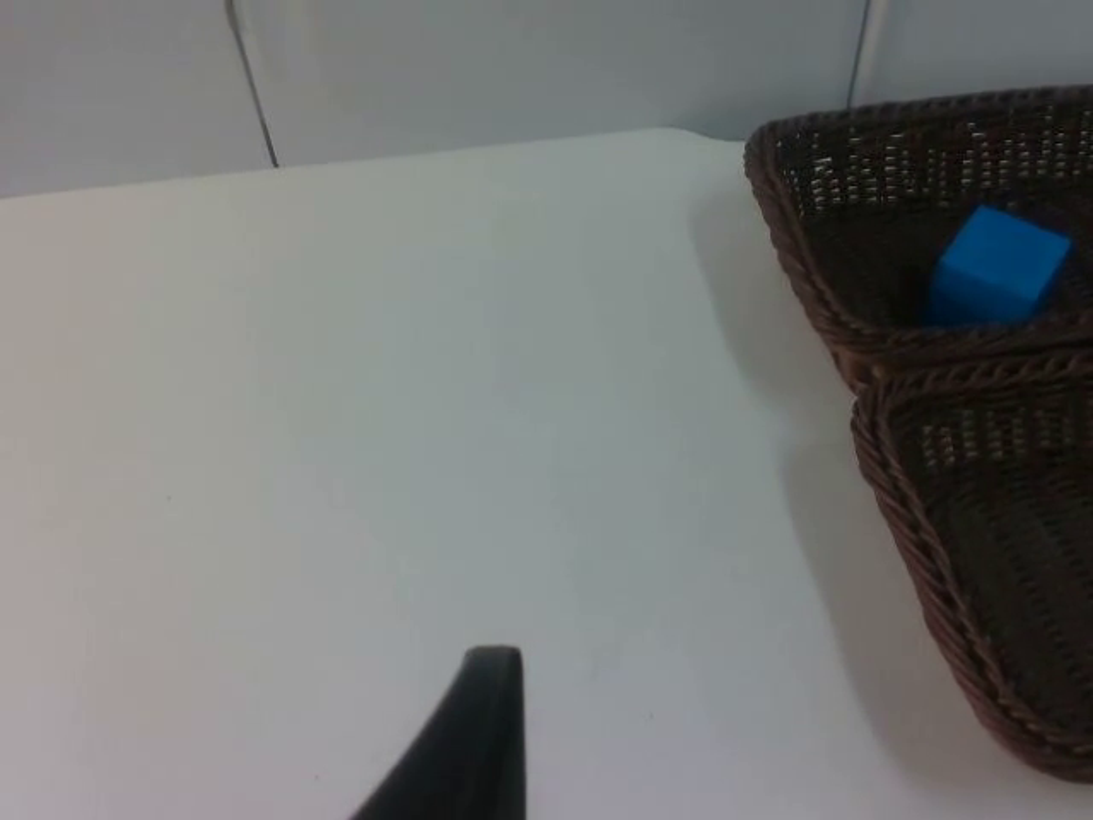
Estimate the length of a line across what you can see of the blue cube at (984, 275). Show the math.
Actual span ~ 5.3 cm
Opposite edges: (937, 257), (1043, 299)
Span in pixels = sqrt((1043 - 937)**2 + (299 - 257)**2) = 114 px
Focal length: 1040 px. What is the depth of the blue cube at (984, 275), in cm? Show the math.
Distance = focal length * actual span / span in pixels = 1040 * 5.3 / 114 = 48.4 cm
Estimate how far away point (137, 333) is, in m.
0.60
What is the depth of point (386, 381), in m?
0.57
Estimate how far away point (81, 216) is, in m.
0.68
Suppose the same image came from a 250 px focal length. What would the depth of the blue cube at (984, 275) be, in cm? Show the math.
Distance = focal length * actual span / span in pixels = 250 * 5.3 / 114 = 11.6 cm
